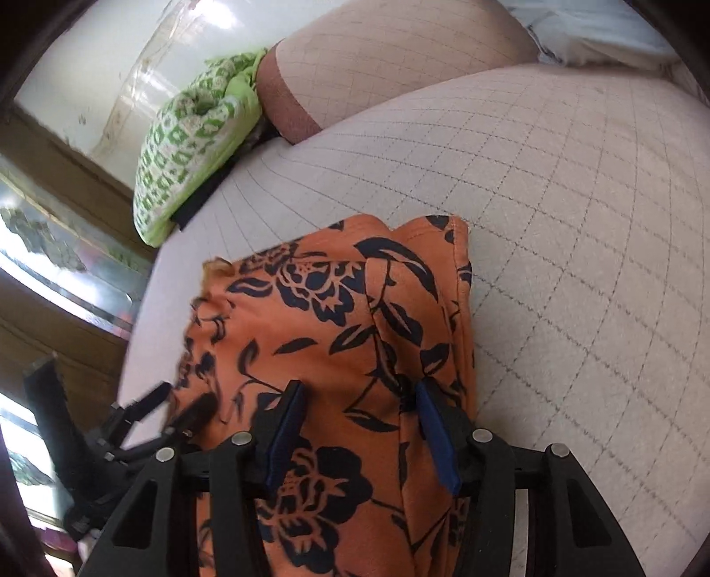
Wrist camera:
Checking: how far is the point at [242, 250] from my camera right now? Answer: About 0.331 metres
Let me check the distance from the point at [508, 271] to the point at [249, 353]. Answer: About 0.163 metres
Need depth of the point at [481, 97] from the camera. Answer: About 0.222 metres
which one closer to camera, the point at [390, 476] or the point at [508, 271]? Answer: The point at [390, 476]
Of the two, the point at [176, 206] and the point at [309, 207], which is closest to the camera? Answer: The point at [309, 207]
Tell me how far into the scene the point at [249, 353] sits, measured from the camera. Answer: About 0.154 metres
